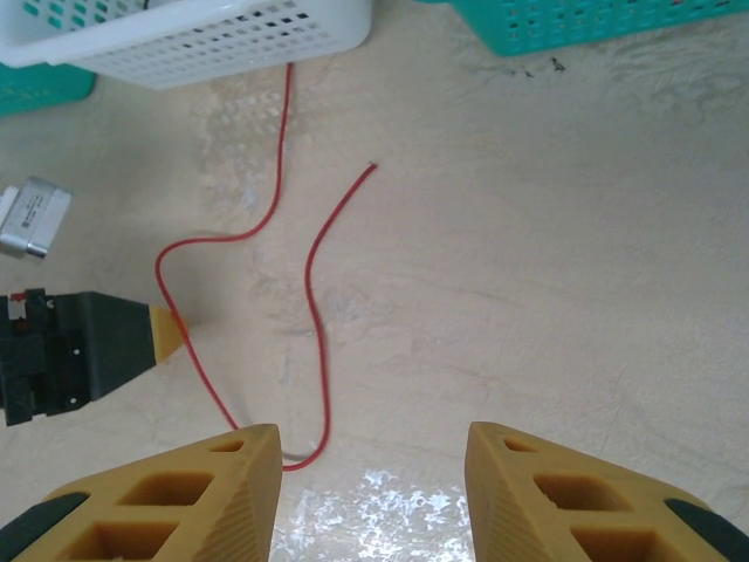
Query: Please state the horizontal and vertical adjustment that aligns the gripper's axis with the teal basket at (513, 26). Answer in a sentence.
Result: Centering the claw on the teal basket at (513, 26) means moving it 69 mm to the right and 82 mm up.
Query: Please state the horizontal and vertical adjustment that aligns the gripper's axis with the white basket at (115, 41). Answer in a sentence.
Result: Centering the claw on the white basket at (115, 41) means moving it 145 mm to the left and 76 mm up.
Query: The teal basket at (513, 26): still ahead of the fingertips after they advance 140 mm in the direction they face? Return a boolean.
Result: True
Query: How far to go forward till I'm level with the white basket at (115, 41)? Answer in a sentence.
Result: For the fingertips to be even with the white basket at (115, 41), the arm must advance 214 mm.
